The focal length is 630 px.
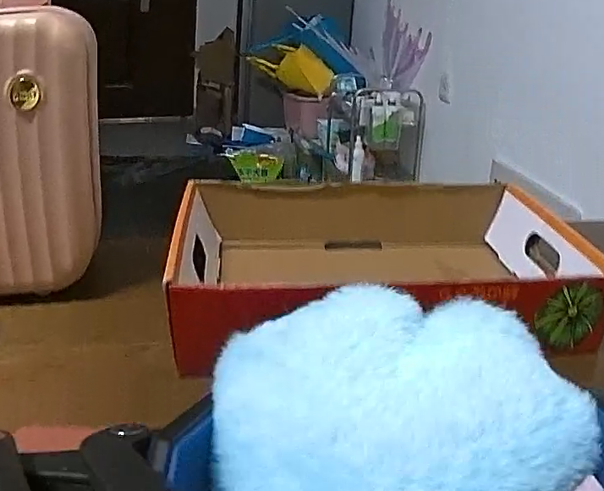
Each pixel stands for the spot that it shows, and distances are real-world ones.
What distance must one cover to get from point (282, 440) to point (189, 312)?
0.305 metres

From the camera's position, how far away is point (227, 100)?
13.212ft

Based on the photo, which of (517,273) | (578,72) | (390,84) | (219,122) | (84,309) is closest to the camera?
(84,309)

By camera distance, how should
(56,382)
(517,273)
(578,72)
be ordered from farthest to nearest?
(578,72) → (517,273) → (56,382)

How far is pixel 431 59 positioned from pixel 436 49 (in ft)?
0.169

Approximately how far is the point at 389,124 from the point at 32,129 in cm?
167.6

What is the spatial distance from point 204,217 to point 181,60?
14.192 ft

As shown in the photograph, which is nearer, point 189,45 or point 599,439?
point 599,439

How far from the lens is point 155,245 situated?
639 millimetres

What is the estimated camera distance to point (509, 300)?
1.396 feet

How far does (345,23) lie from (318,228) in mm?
2612

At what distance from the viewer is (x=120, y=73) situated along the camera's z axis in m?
4.548

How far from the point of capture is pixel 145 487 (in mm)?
85

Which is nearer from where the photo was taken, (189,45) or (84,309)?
(84,309)

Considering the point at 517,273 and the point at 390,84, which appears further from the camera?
the point at 390,84

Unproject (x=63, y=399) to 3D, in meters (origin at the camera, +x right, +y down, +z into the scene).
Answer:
(-0.163, 0.101, 0.396)

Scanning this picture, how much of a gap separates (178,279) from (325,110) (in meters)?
2.183

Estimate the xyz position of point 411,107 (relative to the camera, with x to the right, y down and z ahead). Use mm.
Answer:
(371, -476, 2133)

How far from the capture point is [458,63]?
186.2cm

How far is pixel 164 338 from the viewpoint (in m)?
0.474

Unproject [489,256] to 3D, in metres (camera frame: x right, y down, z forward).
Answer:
(0.192, 0.011, 0.633)

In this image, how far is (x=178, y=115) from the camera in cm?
476.0

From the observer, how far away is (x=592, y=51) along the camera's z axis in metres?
1.202
